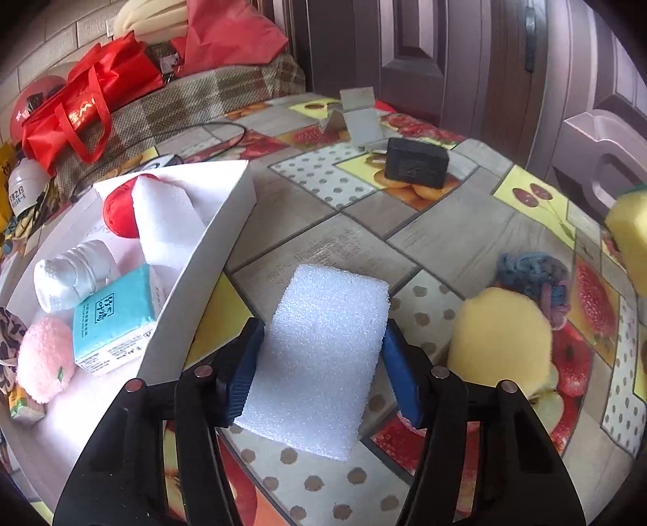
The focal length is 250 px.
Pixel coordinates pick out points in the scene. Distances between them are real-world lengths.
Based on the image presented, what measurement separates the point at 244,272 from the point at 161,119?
561mm

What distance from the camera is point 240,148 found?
1.044 feet

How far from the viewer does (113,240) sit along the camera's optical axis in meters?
0.194

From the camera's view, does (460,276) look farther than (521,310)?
Yes

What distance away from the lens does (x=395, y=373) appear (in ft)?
0.294

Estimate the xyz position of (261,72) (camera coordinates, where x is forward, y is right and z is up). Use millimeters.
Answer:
(485, -150, 492)

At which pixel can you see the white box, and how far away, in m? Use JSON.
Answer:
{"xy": [227, 226], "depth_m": 0.162}

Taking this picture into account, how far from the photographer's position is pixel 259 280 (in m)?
0.162

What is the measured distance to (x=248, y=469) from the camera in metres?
0.085

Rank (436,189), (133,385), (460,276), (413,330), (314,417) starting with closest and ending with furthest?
(133,385), (314,417), (413,330), (460,276), (436,189)

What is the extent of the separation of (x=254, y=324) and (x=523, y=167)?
1.727ft

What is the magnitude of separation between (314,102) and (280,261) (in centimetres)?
44.7

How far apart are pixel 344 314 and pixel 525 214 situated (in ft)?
0.796

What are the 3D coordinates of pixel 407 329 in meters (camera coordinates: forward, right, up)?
(0.133, 0.050, -0.037)

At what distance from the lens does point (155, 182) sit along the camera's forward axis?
0.157 meters

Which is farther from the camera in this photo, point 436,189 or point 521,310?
point 436,189

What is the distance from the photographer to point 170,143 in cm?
38.0

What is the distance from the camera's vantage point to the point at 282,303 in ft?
0.378
